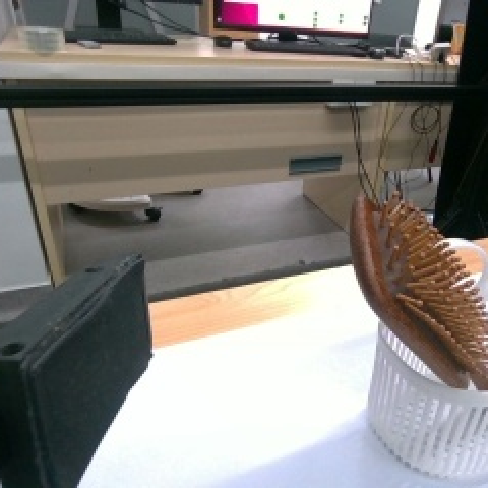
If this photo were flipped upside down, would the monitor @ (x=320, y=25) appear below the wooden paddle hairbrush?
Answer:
yes
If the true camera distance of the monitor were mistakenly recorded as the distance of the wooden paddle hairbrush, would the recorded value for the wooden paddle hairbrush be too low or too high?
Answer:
too high
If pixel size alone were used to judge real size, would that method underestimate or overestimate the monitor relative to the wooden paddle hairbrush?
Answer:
underestimate
